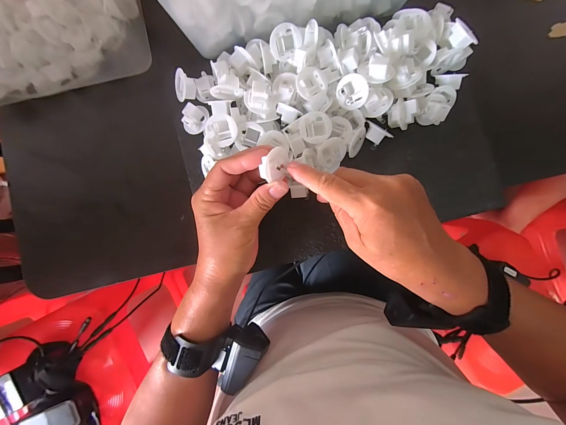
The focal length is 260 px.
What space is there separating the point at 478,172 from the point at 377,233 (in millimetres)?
185

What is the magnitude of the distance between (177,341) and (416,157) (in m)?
0.313

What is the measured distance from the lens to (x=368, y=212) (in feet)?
0.621

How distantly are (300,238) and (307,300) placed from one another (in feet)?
0.520

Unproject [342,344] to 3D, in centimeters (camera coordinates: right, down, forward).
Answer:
(6.2, 13.7, 27.0)

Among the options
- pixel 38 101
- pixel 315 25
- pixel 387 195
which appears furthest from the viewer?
pixel 38 101

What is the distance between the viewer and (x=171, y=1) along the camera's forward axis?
232mm

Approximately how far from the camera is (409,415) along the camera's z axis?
0.185 meters

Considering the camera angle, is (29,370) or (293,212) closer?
(293,212)

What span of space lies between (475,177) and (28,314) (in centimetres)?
118.3

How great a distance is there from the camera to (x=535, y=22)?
32.1 centimetres

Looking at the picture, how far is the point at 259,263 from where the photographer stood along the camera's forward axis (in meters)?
0.277

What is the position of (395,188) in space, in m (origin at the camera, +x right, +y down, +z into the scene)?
(0.083, -0.018, 0.192)

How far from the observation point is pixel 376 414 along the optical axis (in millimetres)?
188

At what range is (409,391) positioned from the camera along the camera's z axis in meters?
0.202

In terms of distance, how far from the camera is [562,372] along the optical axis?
0.708 feet

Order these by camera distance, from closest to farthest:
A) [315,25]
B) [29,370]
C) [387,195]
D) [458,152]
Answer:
[387,195], [315,25], [458,152], [29,370]

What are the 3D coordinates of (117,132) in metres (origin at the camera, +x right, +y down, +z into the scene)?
(-0.196, -0.094, 0.306)

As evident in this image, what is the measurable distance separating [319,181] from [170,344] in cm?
20.1

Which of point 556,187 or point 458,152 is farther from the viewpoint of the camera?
point 556,187

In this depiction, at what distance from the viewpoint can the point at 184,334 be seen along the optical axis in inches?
9.53

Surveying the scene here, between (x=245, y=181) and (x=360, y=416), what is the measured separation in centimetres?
21.7
